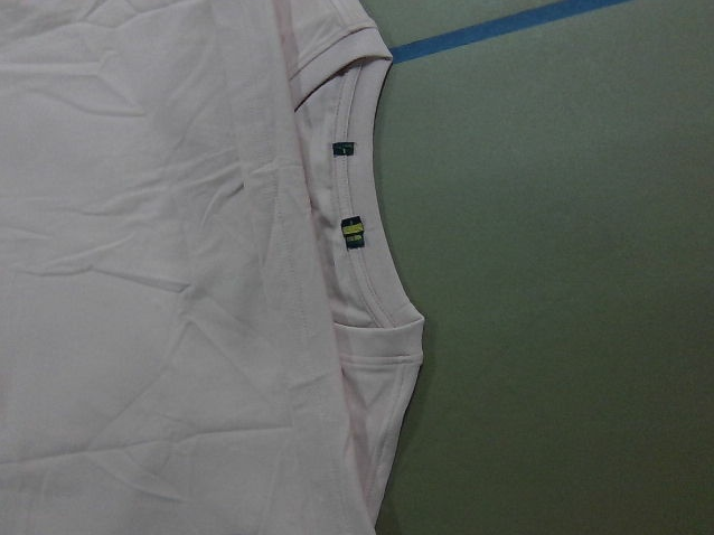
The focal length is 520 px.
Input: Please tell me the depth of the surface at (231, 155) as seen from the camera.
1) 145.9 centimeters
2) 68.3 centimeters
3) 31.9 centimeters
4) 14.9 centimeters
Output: 3)
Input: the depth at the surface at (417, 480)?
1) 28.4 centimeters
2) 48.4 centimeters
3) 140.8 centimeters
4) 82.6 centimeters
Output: 1)
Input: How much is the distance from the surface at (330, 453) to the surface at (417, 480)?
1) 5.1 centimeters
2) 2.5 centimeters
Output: 1)
